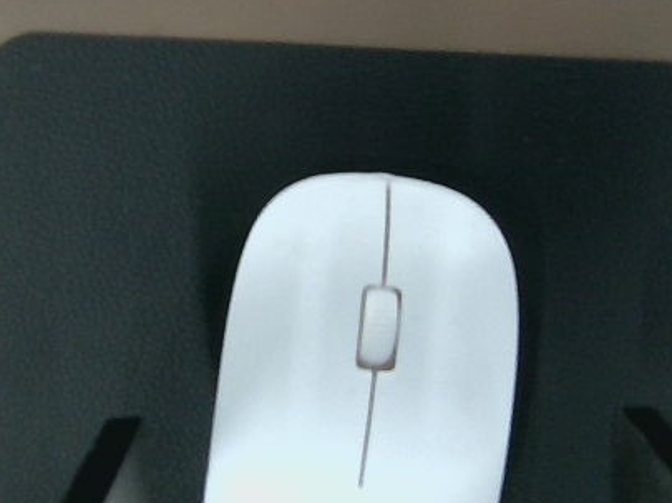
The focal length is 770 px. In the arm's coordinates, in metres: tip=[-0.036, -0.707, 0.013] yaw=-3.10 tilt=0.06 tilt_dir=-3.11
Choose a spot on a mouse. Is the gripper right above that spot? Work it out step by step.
Mouse: at (365, 389)
Spot straight below the gripper: (377, 435)
Gap right in the image ≈ -0.003 m
Gap up in the image ≈ 0.016 m
Image right, in the arm's axes = (cos(yaw), sin(yaw)) = (cos(-3.10), sin(-3.10)) = (-0.999, -0.042)
Image up, in the arm's axes = (-sin(yaw), cos(yaw)) = (0.042, -0.999)
Move = gap right × image right + gap up × image up = -0.003 × (-0.999, -0.042) + 0.016 × (0.042, -0.999) = (0.004, -0.016) m
New position = tip + move = (-0.036, -0.707) + (0.004, -0.016) = (-0.032, -0.723) m
Distance to move = √(0.004² + (-0.016)²) = 0.016 m
Lined up (within 0.02 m)? 0.016 < 0.02, so yes
